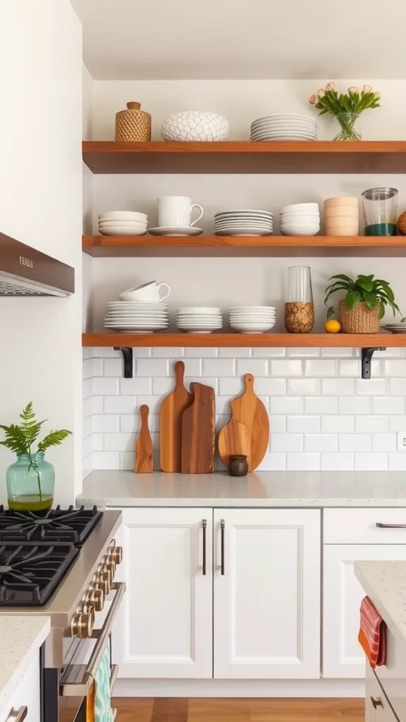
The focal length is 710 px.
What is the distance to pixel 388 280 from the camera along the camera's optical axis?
3.35m

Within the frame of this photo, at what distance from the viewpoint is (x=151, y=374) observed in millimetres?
3357

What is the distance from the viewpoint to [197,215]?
3350 mm

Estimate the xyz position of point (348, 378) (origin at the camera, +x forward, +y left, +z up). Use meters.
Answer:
(3.35, -0.68, -0.08)

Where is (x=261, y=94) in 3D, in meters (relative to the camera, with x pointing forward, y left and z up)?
(3.34, -0.27, 1.25)

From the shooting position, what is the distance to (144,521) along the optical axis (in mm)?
2756

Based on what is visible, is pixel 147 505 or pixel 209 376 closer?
pixel 147 505

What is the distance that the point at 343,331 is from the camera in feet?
10.3

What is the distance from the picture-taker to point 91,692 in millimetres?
1806

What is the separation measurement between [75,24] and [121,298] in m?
1.09

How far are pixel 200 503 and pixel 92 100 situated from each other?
1935 mm

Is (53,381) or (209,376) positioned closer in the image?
(53,381)

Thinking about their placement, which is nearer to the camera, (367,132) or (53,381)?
(53,381)

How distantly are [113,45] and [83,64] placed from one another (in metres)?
0.26

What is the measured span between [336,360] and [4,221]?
6.04 feet

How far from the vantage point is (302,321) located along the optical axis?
10.2 feet

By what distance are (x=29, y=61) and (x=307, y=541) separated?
1.95 m

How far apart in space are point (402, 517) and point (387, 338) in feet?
2.49

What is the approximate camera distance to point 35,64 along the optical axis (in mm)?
2246

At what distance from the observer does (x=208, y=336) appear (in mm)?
3021

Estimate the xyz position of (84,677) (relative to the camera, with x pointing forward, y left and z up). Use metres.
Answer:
(1.69, 0.28, -0.75)
